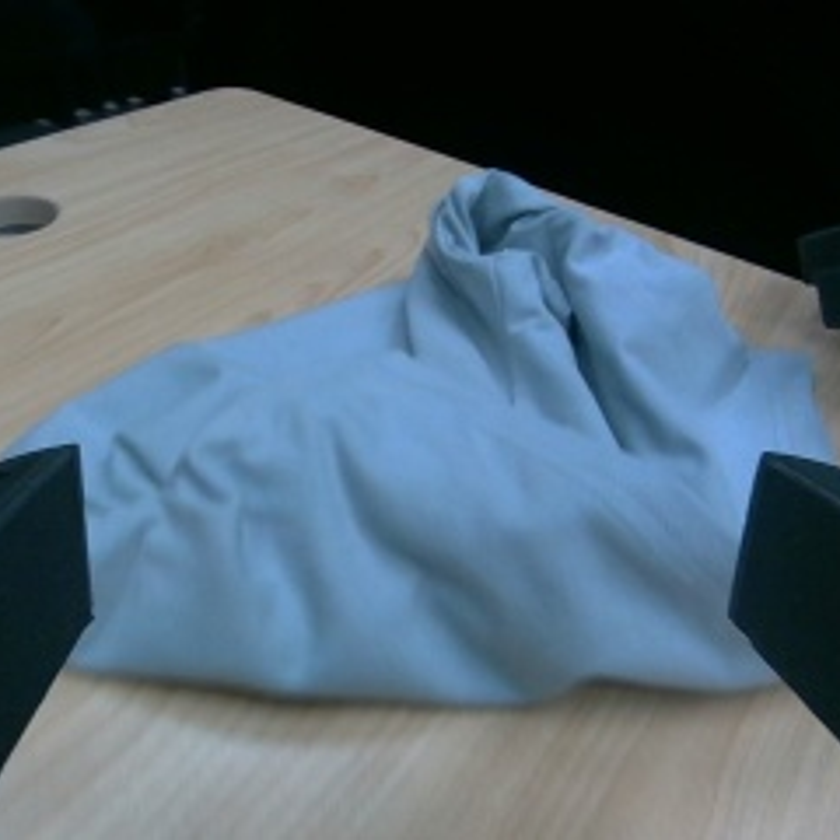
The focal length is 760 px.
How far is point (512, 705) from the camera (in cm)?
20.3
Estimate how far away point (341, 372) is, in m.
0.234
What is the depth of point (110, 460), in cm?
23.8
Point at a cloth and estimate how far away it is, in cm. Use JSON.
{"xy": [421, 477], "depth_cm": 20.2}
